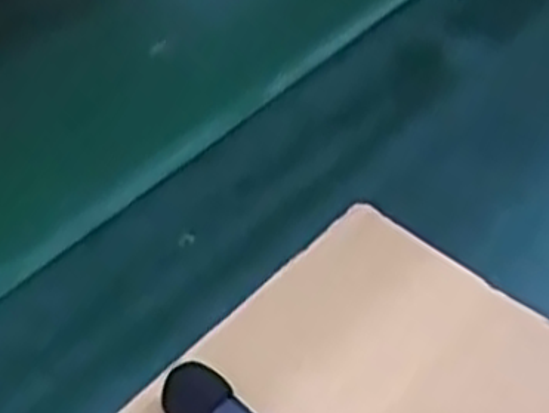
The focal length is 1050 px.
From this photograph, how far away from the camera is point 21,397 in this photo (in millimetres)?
333

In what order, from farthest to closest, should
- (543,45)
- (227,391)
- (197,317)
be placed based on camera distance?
(543,45), (197,317), (227,391)

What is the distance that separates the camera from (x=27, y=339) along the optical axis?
346mm

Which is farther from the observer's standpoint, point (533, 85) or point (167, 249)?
point (533, 85)

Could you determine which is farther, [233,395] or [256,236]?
[256,236]

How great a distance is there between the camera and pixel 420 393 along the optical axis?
346 mm

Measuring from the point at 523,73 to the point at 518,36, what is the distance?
0.080 feet

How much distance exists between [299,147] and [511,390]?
137 millimetres

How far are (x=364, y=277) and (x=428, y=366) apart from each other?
0.137 ft

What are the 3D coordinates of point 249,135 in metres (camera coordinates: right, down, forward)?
(-0.011, -0.030, 0.444)

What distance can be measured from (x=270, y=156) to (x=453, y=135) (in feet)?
0.259

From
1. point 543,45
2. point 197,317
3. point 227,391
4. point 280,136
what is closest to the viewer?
point 227,391

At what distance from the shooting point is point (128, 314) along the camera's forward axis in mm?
361

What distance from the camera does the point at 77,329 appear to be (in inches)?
13.91

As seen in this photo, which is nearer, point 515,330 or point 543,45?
point 515,330

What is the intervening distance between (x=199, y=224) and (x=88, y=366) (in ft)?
0.246

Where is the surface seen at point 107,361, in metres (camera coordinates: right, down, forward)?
(-0.056, 0.052, 0.348)

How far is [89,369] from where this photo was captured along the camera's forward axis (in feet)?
1.130

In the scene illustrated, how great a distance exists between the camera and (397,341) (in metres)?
0.361

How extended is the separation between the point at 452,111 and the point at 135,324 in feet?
0.579

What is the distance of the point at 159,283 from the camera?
0.372 m

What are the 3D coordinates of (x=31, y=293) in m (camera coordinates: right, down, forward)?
(-0.084, 0.030, 0.358)

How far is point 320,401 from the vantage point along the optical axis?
13.20 inches
